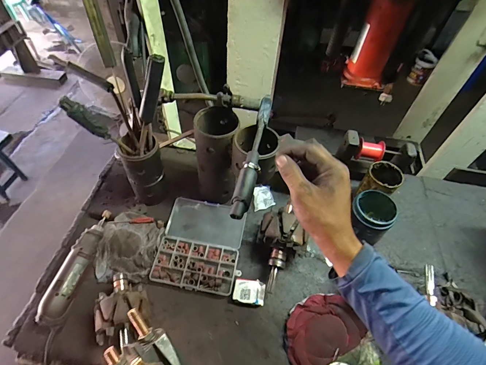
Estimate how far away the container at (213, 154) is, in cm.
63.1
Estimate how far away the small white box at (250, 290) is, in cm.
58.1
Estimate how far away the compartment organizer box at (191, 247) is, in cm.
63.8
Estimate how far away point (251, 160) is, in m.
0.48
